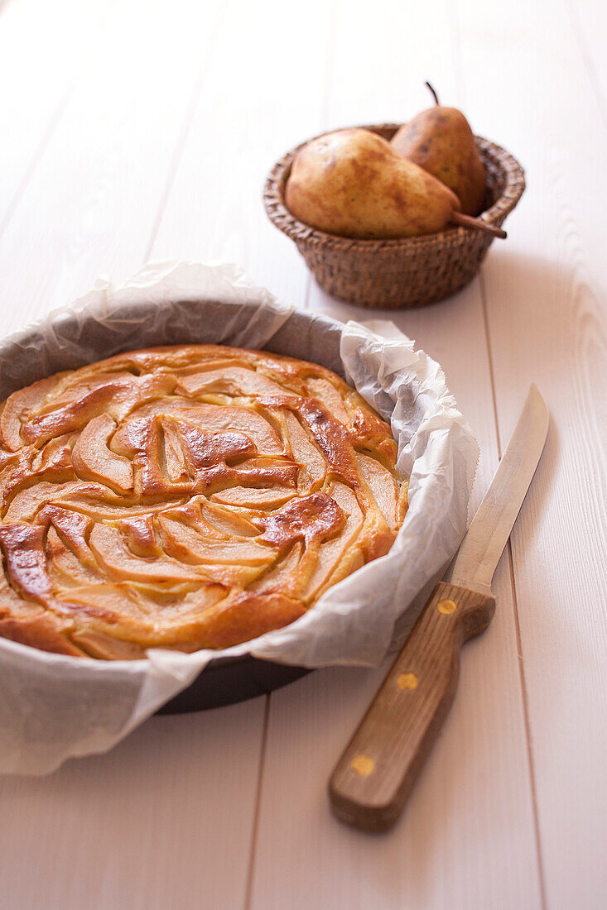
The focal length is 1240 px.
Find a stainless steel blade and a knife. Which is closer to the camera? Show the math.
Stainless steel blade: at (501, 500), depth ≈ 59.7 cm
Knife: at (435, 647), depth ≈ 52.5 cm
Compare the depths: 52.5 < 59.7
Closer: knife
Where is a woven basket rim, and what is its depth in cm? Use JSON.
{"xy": [373, 245], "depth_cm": 67.9}
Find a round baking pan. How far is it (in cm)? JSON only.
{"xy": [232, 683], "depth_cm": 51.2}
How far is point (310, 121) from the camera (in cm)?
93.1
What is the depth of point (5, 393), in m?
0.637
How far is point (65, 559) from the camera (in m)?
0.546
